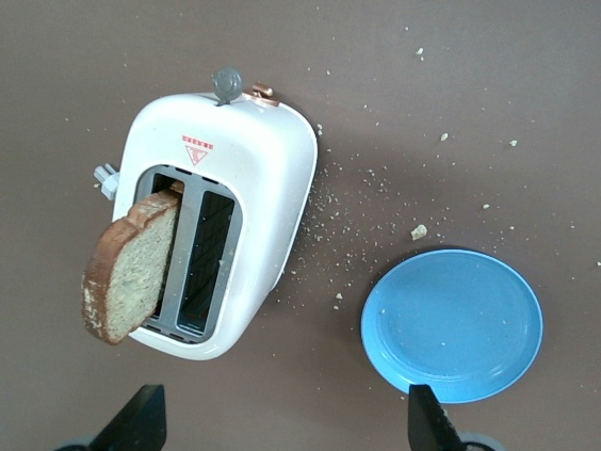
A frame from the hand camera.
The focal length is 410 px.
Q1. Can you tell how far the surface at (205,262) is from the camera? Answer in centimetres. Leave out the unit.
A1. 35.7

Q2. Quick check: how far is the surface at (473,270) from the surface at (599,154)? Answer in centimetres. Leave out the unit.
A2. 16.8

Q3. From the camera, how far is the surface at (599,154)? Answer in centimetres. Leave out the unit.
A3. 40.0

Q4. So is the surface at (356,73) further from the camera than 25 cm, would you say? Write 1 for yes and 0 for no.
A4. 1

Q5. Tell me the distance from the viewpoint to the surface at (151,113). Answer in centimetres. Leave out the unit.
A5. 30.8

